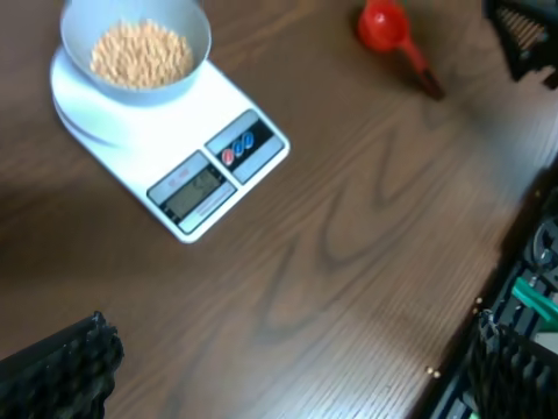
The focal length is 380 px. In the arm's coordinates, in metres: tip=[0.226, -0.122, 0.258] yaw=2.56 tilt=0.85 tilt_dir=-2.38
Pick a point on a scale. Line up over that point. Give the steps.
Scale: pixel (191, 149)
Going straight down, the gripper lands at: (221, 350)
Gap right in the picture ≈ -0.045 m
Gap up in the picture ≈ 0.183 m
Picture right, in the arm's axes = (cos(yaw), sin(yaw)) = (cos(2.56), sin(2.56)) = (-0.836, 0.549)
Picture up, in the arm's axes = (-sin(yaw), cos(yaw)) = (-0.549, -0.836)
Move = gap right × picture right + gap up × picture up = -0.045 × (-0.836, 0.549) + 0.183 × (-0.549, -0.836) = (-0.063, -0.178) m
New position = tip + move = (0.226, -0.122) + (-0.063, -0.178) = (0.163, -0.300) m
Length of the move = √((-0.063)² + (-0.178)²) = 0.189 m
Lined up before moving (within 0.02 m)? 0.189 ≥ 0.02, so no
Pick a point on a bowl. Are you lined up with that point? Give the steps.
Bowl: pixel (92, 16)
Going straight down, the gripper lands at: (221, 350)
Gap right in the picture ≈ -0.141 m
Gap up in the picture ≈ 0.276 m
Picture right, in the arm's axes = (cos(yaw), sin(yaw)) = (cos(2.56), sin(2.56)) = (-0.836, 0.549)
Picture up, in the arm's axes = (-sin(yaw), cos(yaw)) = (-0.549, -0.836)
Move = gap right × picture right + gap up × picture up = -0.141 × (-0.836, 0.549) + 0.276 × (-0.549, -0.836) = (-0.034, -0.308) m
New position = tip + move = (0.226, -0.122) + (-0.034, -0.308) = (0.192, -0.430) m
Length of the move = √((-0.034)² + (-0.308)²) = 0.310 m
Lined up (within 0.02 m)? 0.310 ≥ 0.02, so no
